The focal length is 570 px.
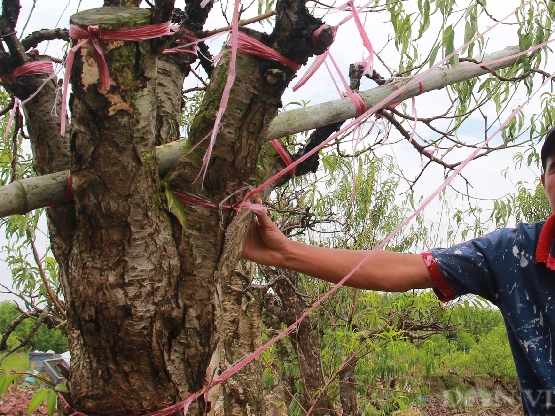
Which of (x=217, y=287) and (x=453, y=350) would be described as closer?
(x=217, y=287)

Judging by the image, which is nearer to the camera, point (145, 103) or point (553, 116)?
point (145, 103)

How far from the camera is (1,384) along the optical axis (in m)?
1.30

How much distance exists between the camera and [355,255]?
160 centimetres

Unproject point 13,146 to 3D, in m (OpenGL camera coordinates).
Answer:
(-0.82, 0.19, -1.79)

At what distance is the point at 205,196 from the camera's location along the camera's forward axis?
1.27 m

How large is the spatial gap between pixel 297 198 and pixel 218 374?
7.36ft

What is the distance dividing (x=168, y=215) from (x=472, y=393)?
874 cm

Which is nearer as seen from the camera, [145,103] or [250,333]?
[145,103]

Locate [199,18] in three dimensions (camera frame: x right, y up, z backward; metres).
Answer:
(-0.25, 0.62, -1.83)

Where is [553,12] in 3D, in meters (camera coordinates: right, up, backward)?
(0.90, 0.64, -1.76)

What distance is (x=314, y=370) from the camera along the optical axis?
4.43 metres

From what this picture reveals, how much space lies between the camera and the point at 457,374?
728 centimetres

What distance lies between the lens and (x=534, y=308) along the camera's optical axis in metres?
1.52

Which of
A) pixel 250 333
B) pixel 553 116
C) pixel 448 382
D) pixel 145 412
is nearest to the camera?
pixel 145 412

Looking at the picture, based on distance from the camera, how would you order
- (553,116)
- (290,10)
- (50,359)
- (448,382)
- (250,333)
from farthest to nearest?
(448,382), (250,333), (553,116), (50,359), (290,10)

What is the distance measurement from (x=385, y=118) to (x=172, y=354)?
986 mm

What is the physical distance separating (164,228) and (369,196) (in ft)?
11.1

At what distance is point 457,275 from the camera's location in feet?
5.32

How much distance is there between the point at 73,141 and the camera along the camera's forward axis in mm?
1149

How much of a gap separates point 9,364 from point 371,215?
4.88m

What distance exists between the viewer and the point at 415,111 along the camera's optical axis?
1.56 metres

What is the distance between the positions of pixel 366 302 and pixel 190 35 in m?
3.22
